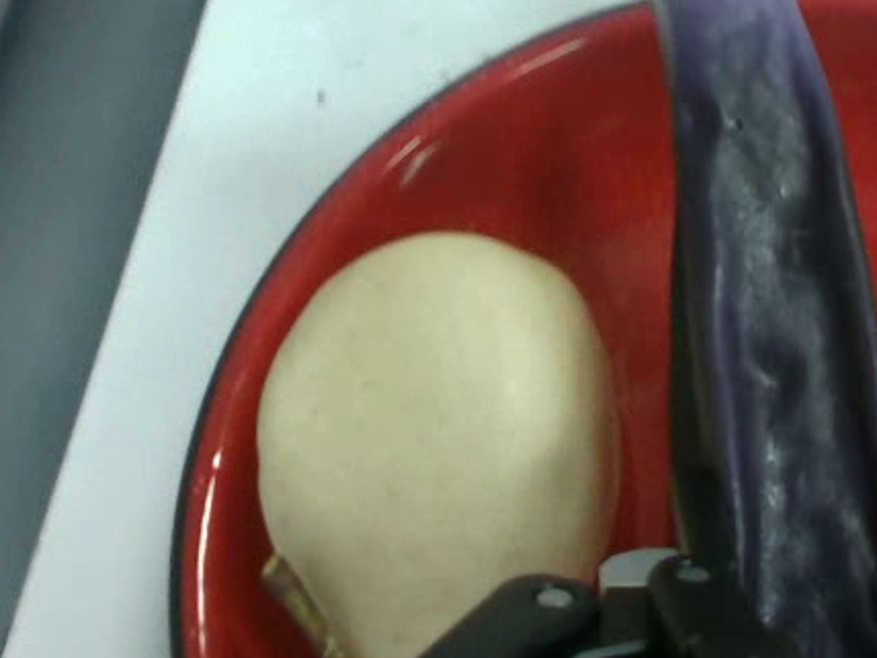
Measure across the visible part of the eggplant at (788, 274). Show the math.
Actual size ≈ 2.7 cm
Edge pixels: (674, 285), (868, 267)
Apparent size = √((868 − 674)² + (285 − 267)²) = 195 px
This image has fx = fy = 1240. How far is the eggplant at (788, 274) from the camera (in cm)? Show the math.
Distance from the camera = focal length × actual size / apparent size = 1240 × 2.7 / 195 = 17.2 cm
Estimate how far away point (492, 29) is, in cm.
33.0
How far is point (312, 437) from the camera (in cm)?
22.0
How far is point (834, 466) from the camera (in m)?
0.162
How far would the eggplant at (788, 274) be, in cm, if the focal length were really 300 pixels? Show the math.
Distance from the camera = focal length × actual size / apparent size = 300 × 2.7 / 195 = 4.2 cm
